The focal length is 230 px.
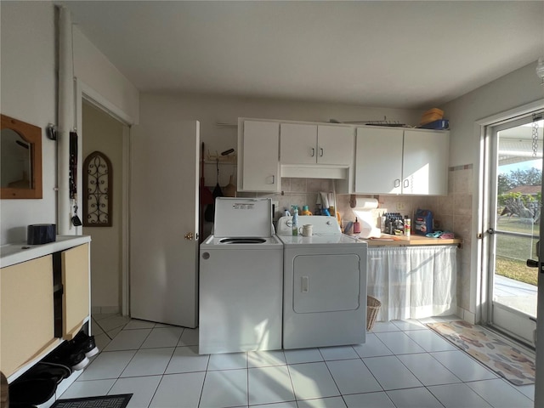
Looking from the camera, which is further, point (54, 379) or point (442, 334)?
point (442, 334)

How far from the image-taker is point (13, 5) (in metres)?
1.18

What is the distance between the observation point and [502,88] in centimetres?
210

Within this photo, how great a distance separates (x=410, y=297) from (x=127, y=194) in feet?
10.3

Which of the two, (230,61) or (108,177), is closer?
(230,61)

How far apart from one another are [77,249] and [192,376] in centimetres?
115

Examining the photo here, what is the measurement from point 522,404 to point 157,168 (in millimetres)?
3207

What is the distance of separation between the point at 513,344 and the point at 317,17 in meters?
3.10

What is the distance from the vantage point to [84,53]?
1688 mm

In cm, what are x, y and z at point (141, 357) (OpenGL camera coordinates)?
(-103, -121, -183)

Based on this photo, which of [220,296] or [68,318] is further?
[220,296]

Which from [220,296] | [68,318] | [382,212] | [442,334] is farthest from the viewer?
[382,212]

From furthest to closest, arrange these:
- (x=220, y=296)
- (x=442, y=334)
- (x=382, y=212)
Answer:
(x=382, y=212) → (x=442, y=334) → (x=220, y=296)

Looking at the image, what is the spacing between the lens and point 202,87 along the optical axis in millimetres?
2396

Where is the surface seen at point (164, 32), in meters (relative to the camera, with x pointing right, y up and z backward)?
(-0.75, 1.19, -1.62)

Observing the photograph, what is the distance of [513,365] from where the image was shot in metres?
1.79

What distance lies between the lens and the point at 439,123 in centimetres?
257

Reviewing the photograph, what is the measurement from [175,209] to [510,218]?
3.17 metres

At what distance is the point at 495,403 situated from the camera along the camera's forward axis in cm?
146

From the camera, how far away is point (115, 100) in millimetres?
2072

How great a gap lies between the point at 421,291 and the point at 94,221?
3596 mm

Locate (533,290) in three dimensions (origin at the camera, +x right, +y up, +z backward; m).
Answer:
(2.27, -0.75, -2.01)

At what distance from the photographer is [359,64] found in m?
1.94
